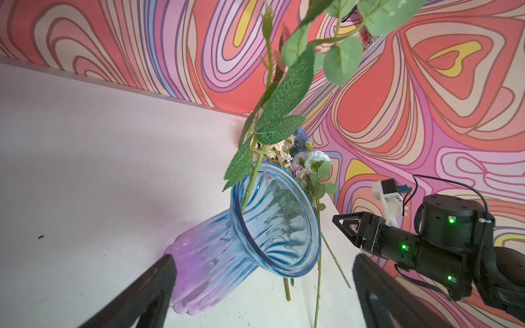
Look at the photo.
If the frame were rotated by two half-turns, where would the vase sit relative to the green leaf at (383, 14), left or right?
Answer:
left
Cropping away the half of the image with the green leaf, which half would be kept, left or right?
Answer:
left
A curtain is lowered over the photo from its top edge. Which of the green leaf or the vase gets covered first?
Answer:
the green leaf
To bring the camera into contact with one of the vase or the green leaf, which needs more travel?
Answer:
the vase
